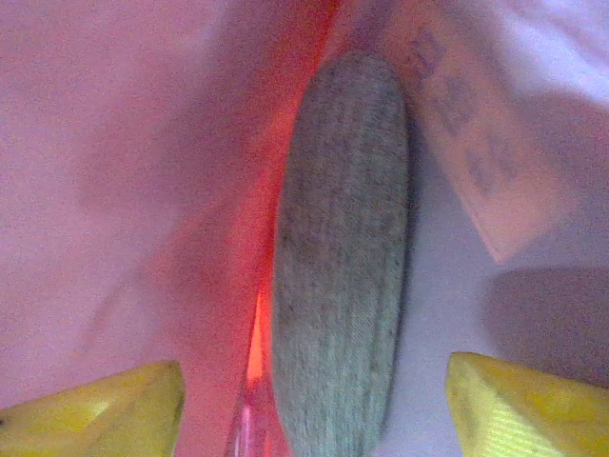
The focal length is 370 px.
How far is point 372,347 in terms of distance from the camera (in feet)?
0.363

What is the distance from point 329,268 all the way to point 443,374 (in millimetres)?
47

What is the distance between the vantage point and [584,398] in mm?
67

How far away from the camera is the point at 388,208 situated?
0.364 feet

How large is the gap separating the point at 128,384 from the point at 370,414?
0.074 metres

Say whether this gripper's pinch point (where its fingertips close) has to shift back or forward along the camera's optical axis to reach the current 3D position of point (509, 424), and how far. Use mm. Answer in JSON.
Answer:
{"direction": "back", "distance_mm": 27}

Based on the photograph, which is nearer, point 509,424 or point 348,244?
point 509,424

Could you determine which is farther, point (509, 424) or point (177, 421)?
point (177, 421)

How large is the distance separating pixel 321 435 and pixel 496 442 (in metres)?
0.062

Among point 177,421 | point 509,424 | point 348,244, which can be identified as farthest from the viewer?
point 348,244

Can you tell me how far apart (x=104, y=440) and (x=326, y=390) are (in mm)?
70

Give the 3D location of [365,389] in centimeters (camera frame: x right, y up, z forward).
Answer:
(1.8, -4.9, 11.3)

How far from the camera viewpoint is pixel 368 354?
11.1 cm

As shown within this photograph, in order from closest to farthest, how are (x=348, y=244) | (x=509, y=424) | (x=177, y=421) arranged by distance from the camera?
(x=509, y=424) < (x=177, y=421) < (x=348, y=244)

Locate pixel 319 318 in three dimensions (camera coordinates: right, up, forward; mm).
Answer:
(4, -28, 116)

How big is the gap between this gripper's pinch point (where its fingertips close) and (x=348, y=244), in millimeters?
38

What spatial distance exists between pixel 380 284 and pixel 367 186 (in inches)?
1.15

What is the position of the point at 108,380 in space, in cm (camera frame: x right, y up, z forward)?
(-4.3, -3.3, 7.9)

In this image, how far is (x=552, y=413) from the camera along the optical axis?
0.066 meters

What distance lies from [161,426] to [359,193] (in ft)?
0.256

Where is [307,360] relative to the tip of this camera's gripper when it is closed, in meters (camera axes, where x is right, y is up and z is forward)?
(-0.002, -0.005, 0.025)

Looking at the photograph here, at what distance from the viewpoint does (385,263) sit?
0.110m

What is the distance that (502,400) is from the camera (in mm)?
67

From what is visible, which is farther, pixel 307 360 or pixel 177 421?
pixel 307 360

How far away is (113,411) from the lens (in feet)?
0.218

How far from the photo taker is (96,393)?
73mm

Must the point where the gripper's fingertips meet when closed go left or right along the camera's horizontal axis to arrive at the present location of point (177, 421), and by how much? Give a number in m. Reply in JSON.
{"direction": "left", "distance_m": 0.034}
